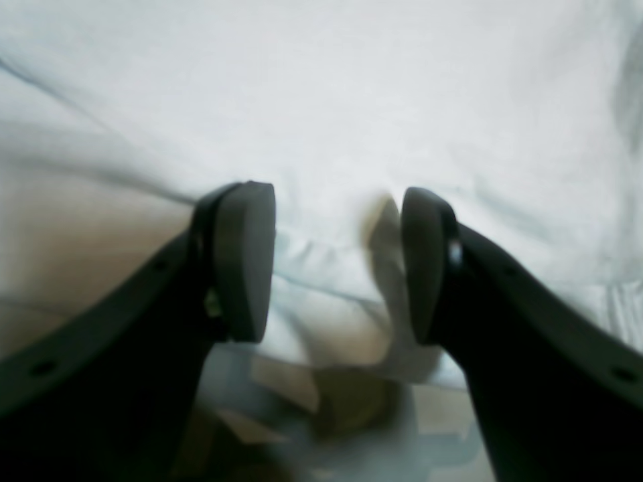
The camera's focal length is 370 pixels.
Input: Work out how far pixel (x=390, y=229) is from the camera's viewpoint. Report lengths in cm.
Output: 11.4 cm
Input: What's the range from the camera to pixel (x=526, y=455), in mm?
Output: 66 mm
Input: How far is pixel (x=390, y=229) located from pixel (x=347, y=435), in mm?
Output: 72 mm
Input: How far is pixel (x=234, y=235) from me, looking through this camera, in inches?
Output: 3.1 in
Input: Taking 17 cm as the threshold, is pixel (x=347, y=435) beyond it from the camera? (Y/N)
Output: N
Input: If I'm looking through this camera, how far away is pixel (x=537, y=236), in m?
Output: 0.123 m
